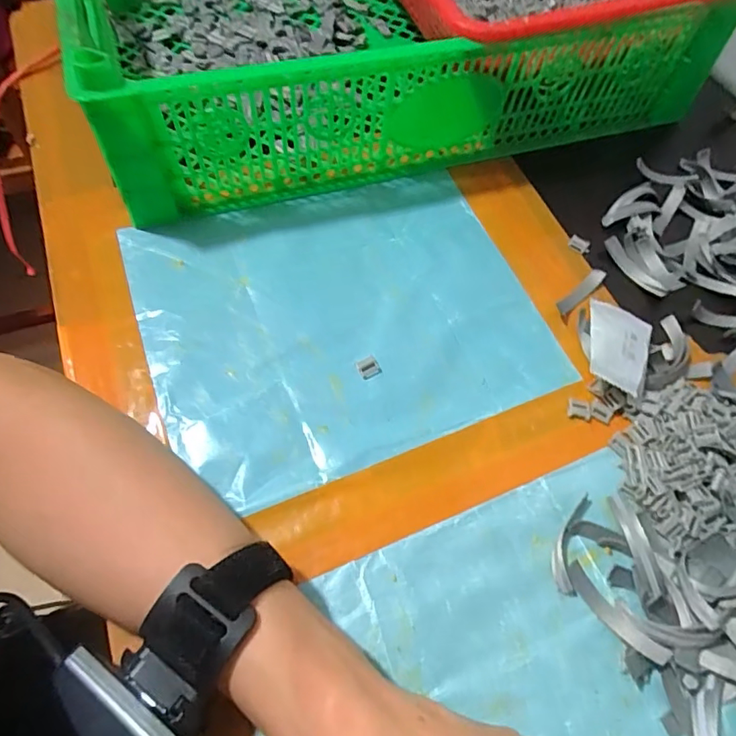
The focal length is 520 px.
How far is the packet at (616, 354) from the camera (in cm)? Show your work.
Opposite edges: (592, 299), (637, 396)
Real size ≈ 6.4 cm
Size in the image = √((637 − 592)² + (396 − 299)²) = 107 px
Distance from the camera = focal length × real size ÷ size in the image = 520 × 6.4 ÷ 107 = 31.1 cm
